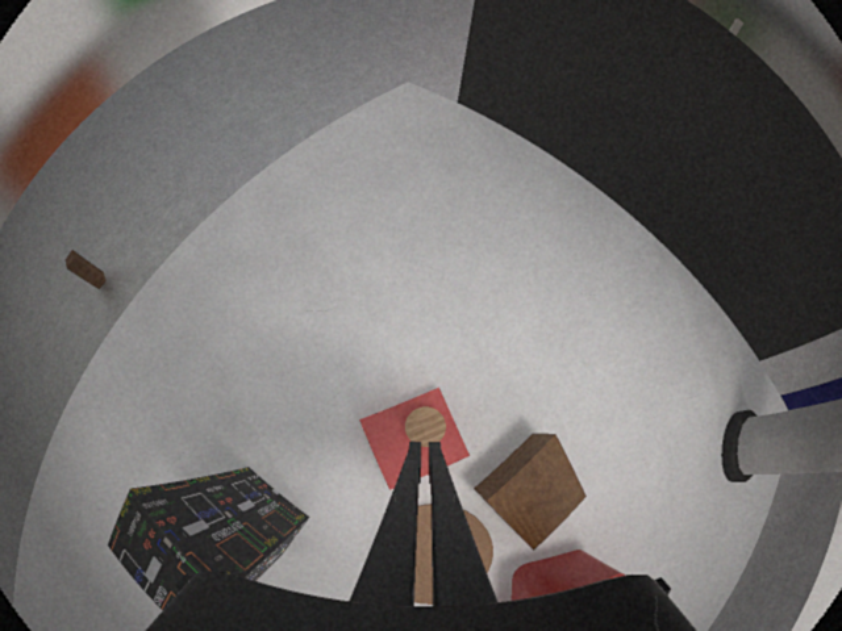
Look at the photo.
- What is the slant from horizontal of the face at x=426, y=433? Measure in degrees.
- about 0 deg
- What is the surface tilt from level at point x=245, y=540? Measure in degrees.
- about 90 deg
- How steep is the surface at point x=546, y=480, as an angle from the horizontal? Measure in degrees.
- about 27 deg
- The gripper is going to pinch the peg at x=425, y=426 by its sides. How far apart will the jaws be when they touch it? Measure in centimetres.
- about 2.8 cm
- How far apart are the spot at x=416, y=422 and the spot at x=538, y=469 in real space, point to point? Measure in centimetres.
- about 9.0 cm
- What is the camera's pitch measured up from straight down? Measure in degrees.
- about 20 deg
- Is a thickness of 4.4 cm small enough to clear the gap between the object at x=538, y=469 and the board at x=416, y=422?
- nope
